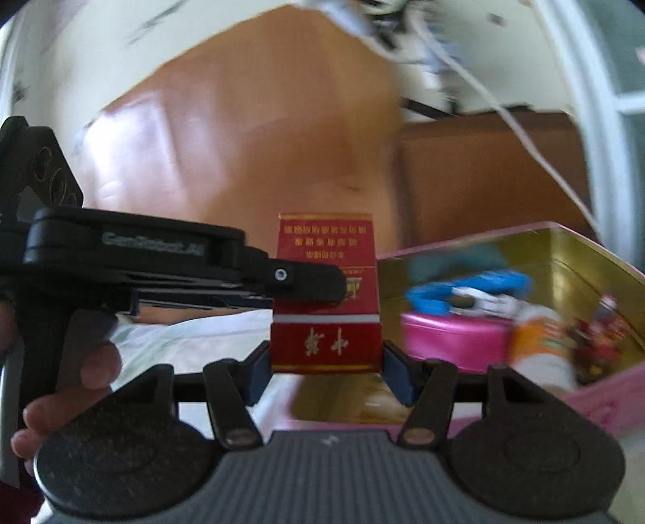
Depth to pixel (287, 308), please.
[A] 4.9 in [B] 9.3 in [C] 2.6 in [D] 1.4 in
[A]

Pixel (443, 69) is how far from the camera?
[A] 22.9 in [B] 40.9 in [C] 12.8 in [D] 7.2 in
[C]

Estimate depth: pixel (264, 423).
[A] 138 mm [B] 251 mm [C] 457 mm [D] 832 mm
[B]

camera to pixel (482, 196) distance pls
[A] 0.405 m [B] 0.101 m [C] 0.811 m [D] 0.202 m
[A]

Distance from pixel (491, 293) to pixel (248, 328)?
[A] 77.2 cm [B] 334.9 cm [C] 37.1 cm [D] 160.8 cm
[C]

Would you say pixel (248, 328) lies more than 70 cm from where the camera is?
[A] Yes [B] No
[B]

